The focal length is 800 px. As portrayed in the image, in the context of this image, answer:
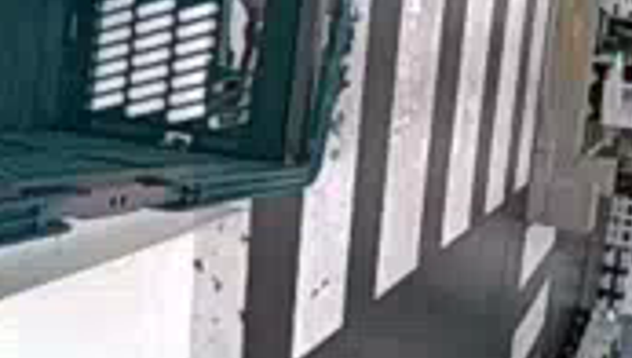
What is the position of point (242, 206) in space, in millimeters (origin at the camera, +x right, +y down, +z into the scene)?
(-188, 74, 2226)

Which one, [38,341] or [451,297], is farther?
[451,297]

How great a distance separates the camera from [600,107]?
8.744 m

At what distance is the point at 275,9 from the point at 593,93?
908.2 cm

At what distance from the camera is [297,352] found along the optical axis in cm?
272.2

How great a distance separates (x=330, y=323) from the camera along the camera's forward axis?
292.6 cm

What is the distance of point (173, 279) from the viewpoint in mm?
609

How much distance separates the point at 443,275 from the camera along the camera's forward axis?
14.225 ft

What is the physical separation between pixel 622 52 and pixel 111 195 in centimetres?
958.5

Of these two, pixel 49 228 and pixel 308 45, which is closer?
pixel 49 228

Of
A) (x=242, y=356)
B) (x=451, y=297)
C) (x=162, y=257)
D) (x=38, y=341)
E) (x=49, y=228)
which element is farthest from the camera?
(x=451, y=297)

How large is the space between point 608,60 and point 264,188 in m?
9.018

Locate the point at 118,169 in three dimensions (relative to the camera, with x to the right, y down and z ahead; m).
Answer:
(-0.074, -0.004, 0.319)

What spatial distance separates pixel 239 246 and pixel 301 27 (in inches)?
73.55

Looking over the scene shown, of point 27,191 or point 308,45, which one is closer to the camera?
point 27,191

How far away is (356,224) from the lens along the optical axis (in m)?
3.015

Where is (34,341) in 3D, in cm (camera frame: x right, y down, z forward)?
(-16.0, 9.4, 49.2)

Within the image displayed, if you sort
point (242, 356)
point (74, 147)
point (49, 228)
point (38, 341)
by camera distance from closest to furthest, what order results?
point (49, 228), point (74, 147), point (38, 341), point (242, 356)

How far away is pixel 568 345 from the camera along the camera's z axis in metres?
11.289

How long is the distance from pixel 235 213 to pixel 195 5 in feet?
5.781

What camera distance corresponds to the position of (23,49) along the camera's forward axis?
0.442 m

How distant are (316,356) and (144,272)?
7.732 ft

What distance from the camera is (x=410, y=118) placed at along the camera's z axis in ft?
11.064
